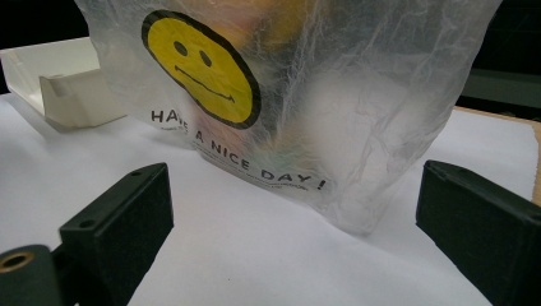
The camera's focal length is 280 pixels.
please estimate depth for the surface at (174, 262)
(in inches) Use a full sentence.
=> Relative to the camera, the surface at (174, 262) sits at a depth of 7.8 inches.
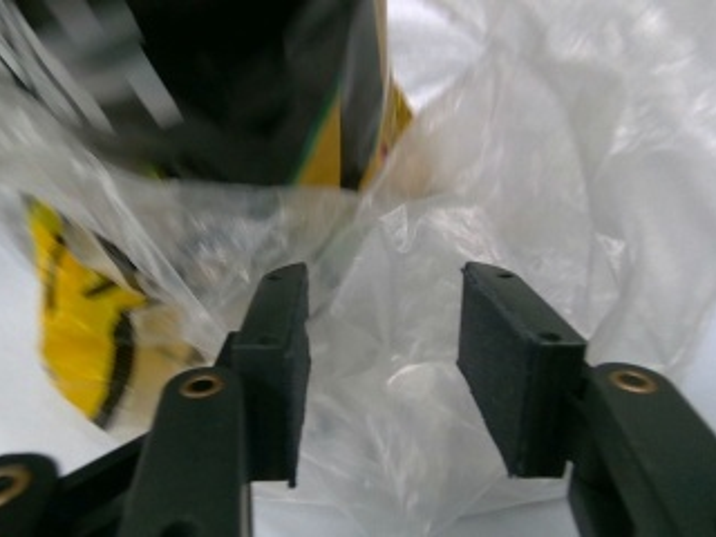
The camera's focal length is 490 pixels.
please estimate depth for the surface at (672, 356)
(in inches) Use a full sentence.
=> Relative to the camera, the surface at (672, 356) sits at a depth of 5.8 inches.
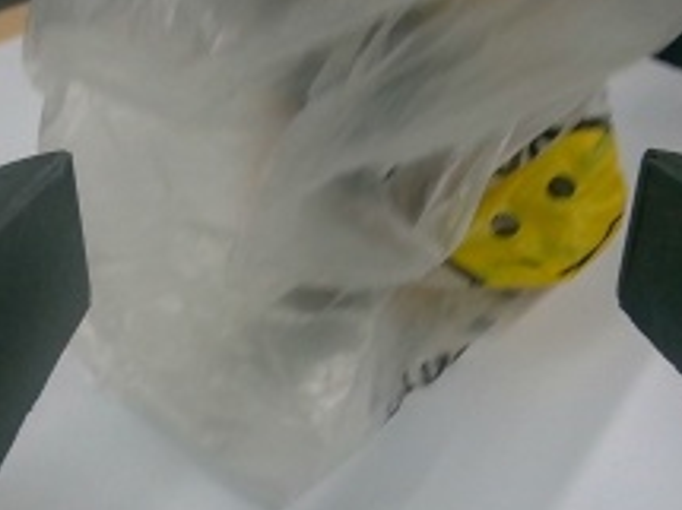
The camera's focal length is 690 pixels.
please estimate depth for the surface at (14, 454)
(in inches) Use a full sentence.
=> Relative to the camera, the surface at (14, 454) sits at a depth of 9.6 inches.
